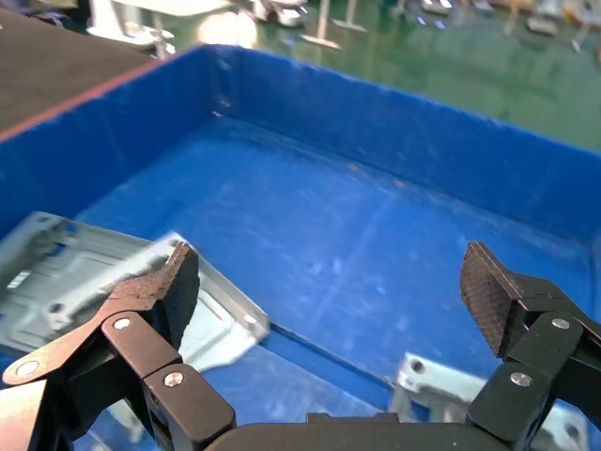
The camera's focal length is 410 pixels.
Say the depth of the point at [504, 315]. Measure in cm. 11.8 cm.
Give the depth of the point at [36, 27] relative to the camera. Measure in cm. 91.4 cm.
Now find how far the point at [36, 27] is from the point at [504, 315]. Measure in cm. 113.0 cm.
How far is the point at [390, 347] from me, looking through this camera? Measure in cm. 30.2 cm.
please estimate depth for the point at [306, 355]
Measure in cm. 29.2 cm.
